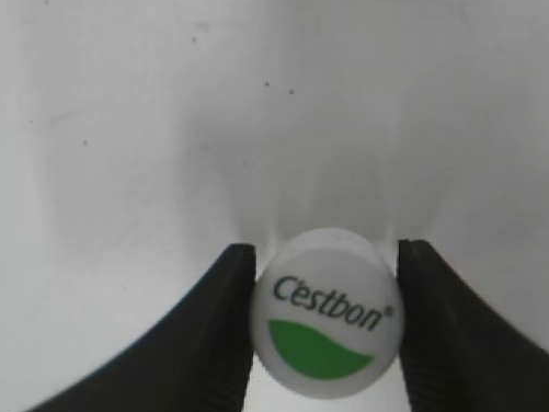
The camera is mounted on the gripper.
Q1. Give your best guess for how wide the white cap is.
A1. 1.2in.

